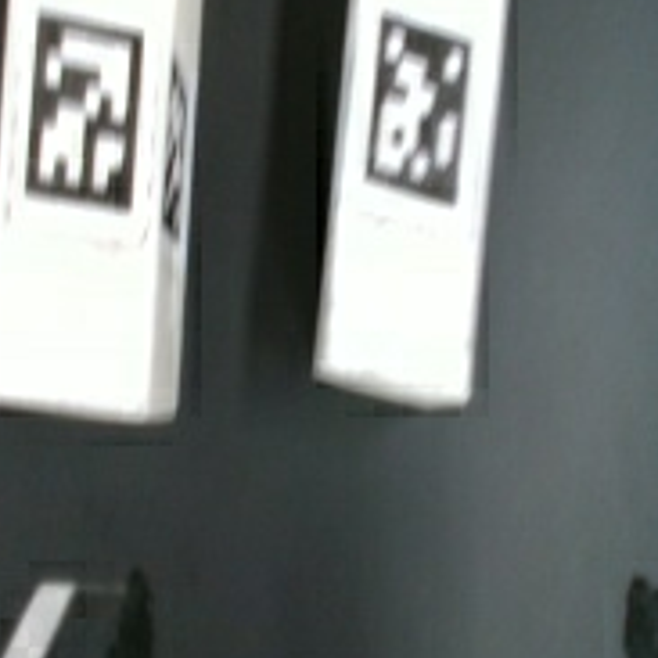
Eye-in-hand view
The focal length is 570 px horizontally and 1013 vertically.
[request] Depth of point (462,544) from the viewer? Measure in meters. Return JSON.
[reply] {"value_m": 0.142}
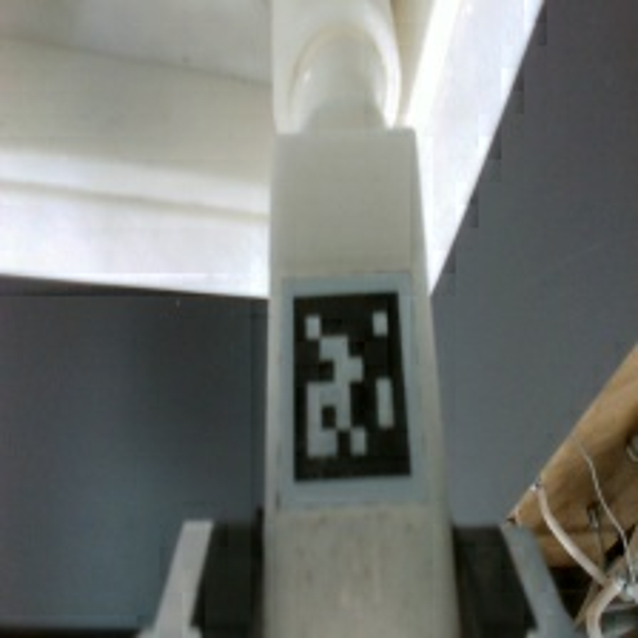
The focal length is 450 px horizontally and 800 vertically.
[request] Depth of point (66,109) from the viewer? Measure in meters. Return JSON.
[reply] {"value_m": 0.123}
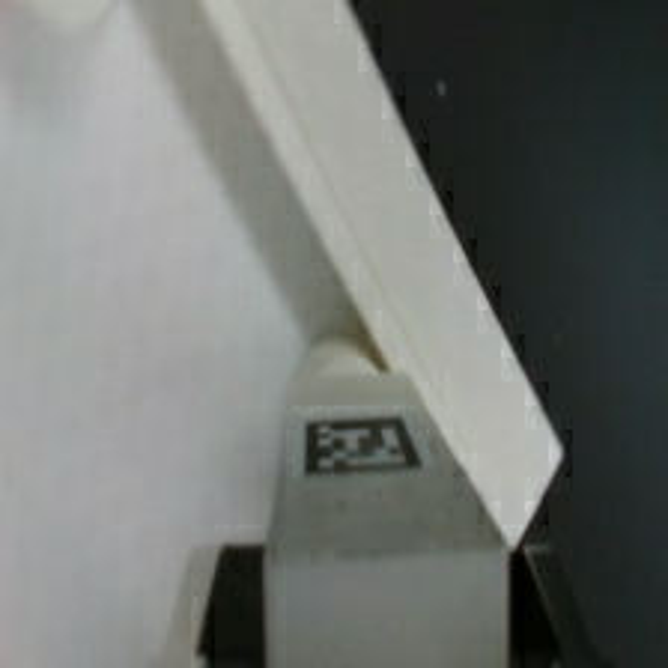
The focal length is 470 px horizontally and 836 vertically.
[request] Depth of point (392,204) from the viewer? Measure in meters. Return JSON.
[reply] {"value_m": 0.124}
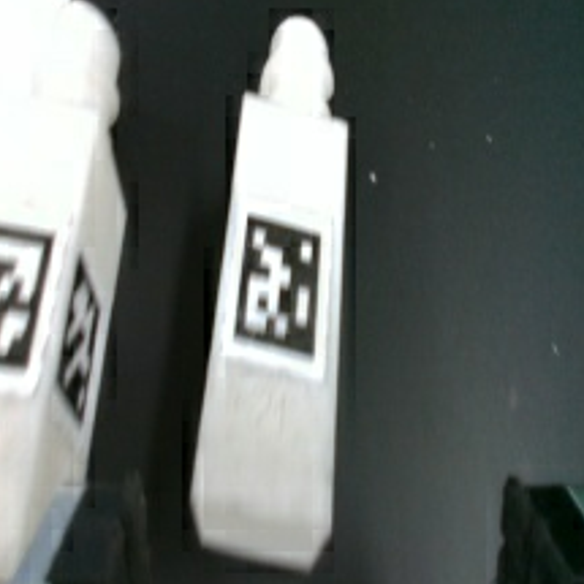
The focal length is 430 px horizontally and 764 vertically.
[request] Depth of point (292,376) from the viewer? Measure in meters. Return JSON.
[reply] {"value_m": 0.099}
